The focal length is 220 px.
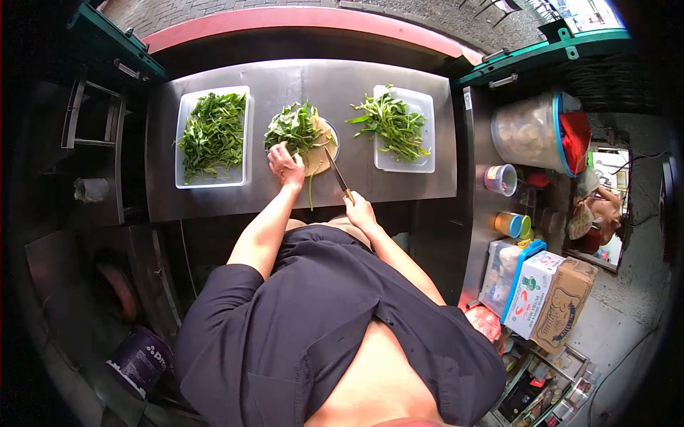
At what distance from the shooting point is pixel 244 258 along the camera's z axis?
38.6 cm

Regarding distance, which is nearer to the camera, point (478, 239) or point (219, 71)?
point (219, 71)

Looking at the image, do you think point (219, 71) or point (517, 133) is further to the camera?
point (517, 133)

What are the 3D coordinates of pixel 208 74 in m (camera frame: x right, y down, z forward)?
(-0.511, -0.524, 0.584)

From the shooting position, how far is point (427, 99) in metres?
0.812

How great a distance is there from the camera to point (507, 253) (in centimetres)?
87.8

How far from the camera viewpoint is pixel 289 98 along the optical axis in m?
0.703

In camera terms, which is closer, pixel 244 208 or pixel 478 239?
pixel 244 208

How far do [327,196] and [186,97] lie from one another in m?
0.725

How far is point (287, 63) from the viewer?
2.224 ft

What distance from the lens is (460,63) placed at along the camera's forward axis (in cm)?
85.5

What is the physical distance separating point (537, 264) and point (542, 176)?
486 mm

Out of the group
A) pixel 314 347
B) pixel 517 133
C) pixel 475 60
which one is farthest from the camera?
pixel 475 60

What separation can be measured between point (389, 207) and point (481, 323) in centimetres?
114.3

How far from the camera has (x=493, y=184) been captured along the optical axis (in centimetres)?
85.6

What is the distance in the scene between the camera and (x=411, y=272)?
0.509 metres

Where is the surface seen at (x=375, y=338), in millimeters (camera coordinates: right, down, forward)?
(35, 141, 215)

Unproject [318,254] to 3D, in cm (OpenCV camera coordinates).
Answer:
(-5.0, 8.2, 42.1)

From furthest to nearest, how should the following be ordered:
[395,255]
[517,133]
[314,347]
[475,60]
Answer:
[475,60] > [517,133] > [395,255] > [314,347]

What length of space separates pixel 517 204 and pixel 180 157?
167.9 cm

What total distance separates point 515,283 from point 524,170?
0.620 metres

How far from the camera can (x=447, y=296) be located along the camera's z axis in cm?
111.5

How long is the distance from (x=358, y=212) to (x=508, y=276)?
0.910m
